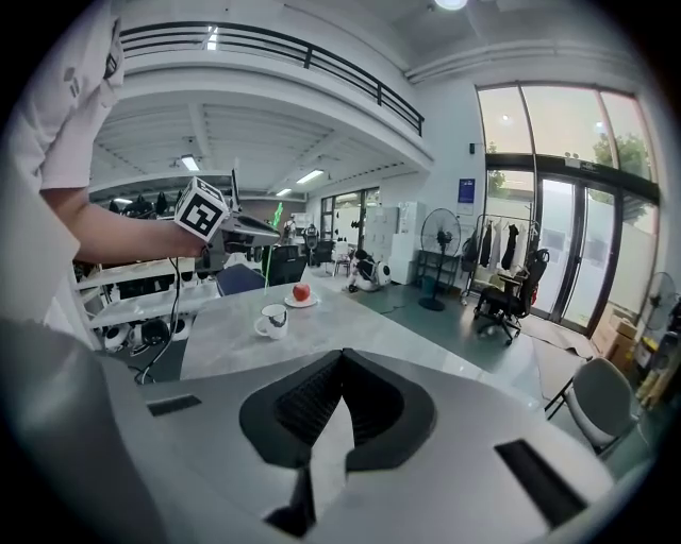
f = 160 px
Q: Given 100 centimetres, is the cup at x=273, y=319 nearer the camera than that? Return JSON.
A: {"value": true}
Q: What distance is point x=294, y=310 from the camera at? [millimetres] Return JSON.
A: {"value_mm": 641}
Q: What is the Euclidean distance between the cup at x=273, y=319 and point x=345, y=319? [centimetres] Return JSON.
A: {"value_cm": 27.4}
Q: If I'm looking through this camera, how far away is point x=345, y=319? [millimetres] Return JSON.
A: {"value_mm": 602}
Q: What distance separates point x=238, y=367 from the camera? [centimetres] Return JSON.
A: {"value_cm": 33.7}
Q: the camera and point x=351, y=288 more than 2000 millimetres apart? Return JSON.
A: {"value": true}
